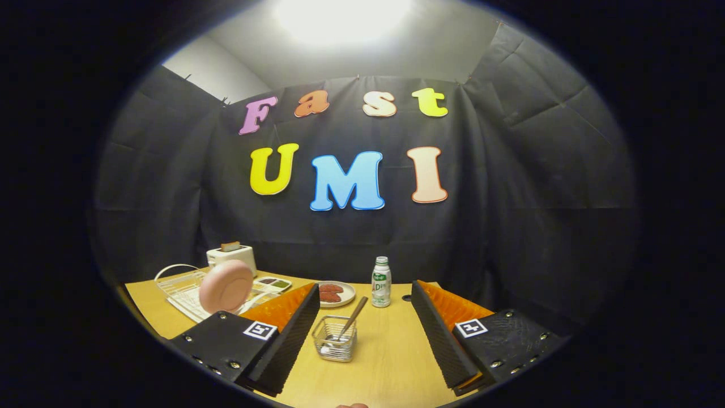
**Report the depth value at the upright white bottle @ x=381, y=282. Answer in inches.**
The estimated depth of the upright white bottle @ x=381, y=282 from the camera is 20 in.

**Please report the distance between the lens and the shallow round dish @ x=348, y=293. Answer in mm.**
From where the picture was taken, the shallow round dish @ x=348, y=293 is about 606 mm away.

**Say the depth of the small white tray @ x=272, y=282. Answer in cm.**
The z-distance from the camera to the small white tray @ x=272, y=282 is 65 cm.

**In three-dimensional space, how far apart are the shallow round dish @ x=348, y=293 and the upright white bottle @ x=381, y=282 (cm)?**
The vector from the shallow round dish @ x=348, y=293 to the upright white bottle @ x=381, y=282 has a length of 18 cm.

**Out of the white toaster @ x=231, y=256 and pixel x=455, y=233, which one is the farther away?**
Between the white toaster @ x=231, y=256 and pixel x=455, y=233, the one lying at greater depth is pixel x=455, y=233.

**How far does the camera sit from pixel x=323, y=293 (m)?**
Pixel x=323, y=293 appears at a camera distance of 0.59 m.

